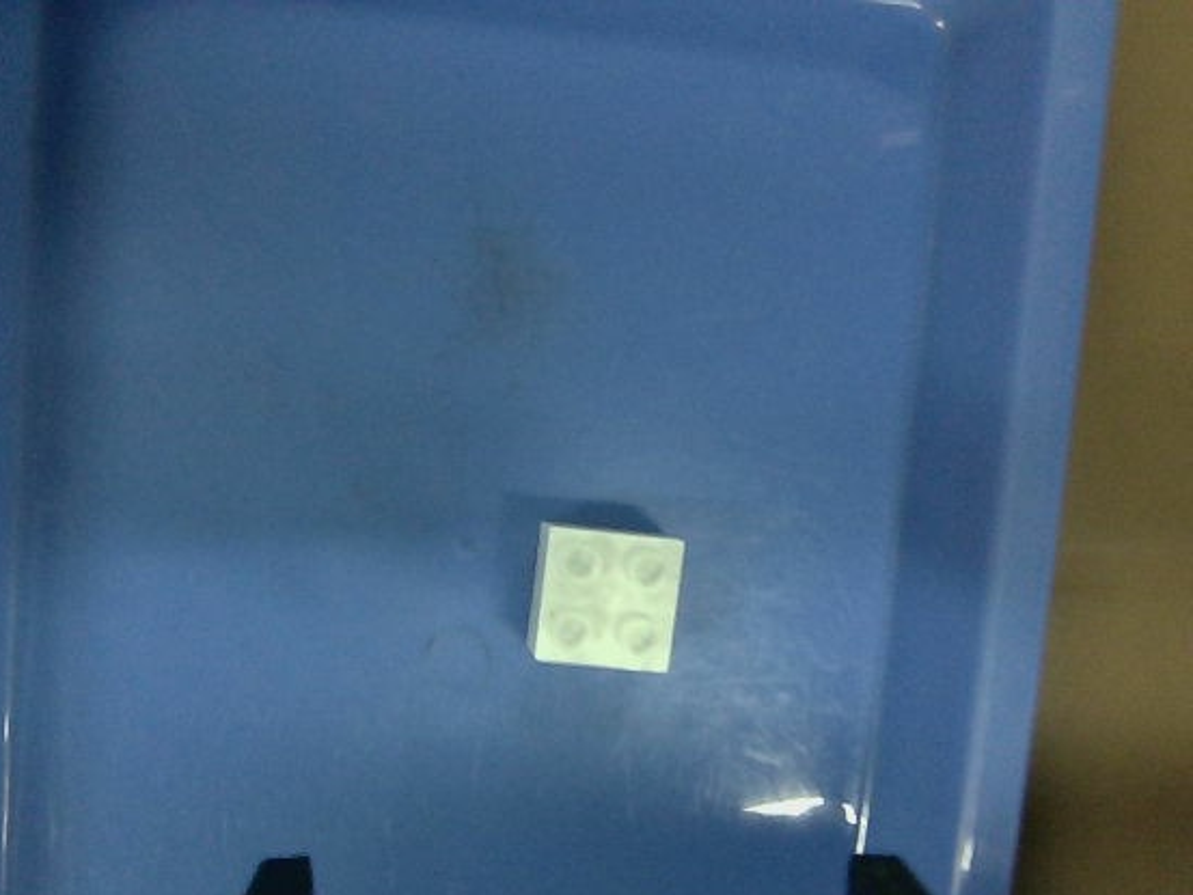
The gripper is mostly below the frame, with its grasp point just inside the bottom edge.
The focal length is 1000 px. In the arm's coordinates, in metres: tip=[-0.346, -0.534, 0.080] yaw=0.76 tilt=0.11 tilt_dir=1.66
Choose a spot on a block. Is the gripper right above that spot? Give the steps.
Block: pixel (605, 594)
Going straight down, the gripper lands at: (535, 738)
Gap right in the picture ≈ 0.015 m
Gap up in the picture ≈ 0.039 m
Picture right, in the arm's axes = (cos(yaw), sin(yaw)) = (cos(0.76), sin(0.76)) = (0.725, 0.689)
Picture up, in the arm's axes = (-sin(yaw), cos(yaw)) = (-0.689, 0.725)
Move = gap right × picture right + gap up × picture up = 0.015 × (0.725, 0.689) + 0.039 × (-0.689, 0.725) = (-0.016, 0.039) m
Goal = tip + move = (-0.346, -0.534) + (-0.016, 0.039) = (-0.362, -0.495) m
Length of the move = √((-0.016)² + 0.039²) = 0.042 m
Lined up (within 0.02 m)? 0.042 ≥ 0.02, so no
